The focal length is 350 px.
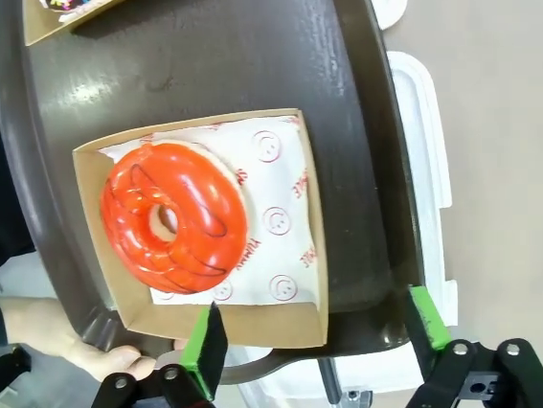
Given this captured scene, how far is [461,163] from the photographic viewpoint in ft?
1.19

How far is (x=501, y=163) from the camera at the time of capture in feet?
1.15

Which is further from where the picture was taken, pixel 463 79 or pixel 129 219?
pixel 463 79

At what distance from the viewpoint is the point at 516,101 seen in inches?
12.76

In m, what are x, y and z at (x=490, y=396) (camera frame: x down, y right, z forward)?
(0.062, 0.070, 0.084)

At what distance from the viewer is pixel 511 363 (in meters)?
0.08

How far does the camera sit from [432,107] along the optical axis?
0.33 metres

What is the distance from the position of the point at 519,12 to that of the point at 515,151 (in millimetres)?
173

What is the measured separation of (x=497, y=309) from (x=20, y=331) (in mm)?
675

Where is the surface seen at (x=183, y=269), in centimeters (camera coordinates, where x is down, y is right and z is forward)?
(3.5, -4.8, 18.2)

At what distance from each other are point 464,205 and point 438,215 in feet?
0.15

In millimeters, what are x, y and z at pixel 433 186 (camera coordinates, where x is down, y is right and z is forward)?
(-20, 182, 362)

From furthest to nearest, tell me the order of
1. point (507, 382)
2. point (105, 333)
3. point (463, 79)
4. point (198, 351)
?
point (463, 79) → point (105, 333) → point (198, 351) → point (507, 382)

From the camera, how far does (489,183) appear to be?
14.21 inches

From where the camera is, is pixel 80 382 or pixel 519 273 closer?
pixel 519 273

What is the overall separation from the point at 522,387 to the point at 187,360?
0.10m

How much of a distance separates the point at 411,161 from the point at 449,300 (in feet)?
0.60

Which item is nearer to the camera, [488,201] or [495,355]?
[495,355]

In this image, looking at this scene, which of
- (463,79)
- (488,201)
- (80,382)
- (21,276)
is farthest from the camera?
(80,382)

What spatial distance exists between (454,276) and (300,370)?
268 mm

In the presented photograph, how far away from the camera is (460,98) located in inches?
13.47

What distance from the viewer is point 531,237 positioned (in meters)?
0.36

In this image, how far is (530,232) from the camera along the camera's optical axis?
1.191 feet
